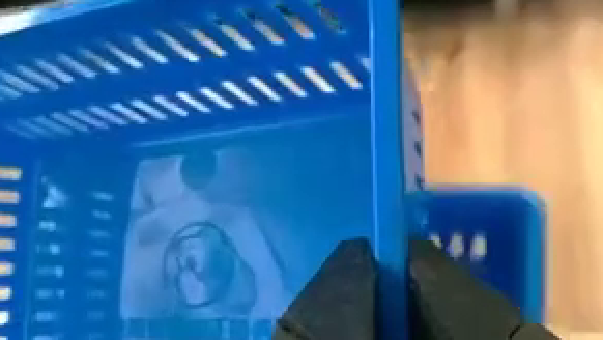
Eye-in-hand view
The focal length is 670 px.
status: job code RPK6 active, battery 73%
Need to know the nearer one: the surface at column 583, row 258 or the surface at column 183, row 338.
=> The surface at column 183, row 338.
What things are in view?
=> two blue baskets, a pale flat item, dark gripper fingers, a wooden surface
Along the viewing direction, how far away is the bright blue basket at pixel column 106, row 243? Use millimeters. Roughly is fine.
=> 193 millimetres.
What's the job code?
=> RPK6
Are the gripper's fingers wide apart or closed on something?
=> closed on a basket's rim
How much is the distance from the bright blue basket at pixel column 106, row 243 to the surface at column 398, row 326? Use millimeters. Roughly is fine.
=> 123 millimetres.
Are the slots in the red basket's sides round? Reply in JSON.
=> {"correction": "the basket is blue, not red", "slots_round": false, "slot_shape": "elongated"}
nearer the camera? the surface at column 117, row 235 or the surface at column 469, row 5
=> The surface at column 117, row 235.
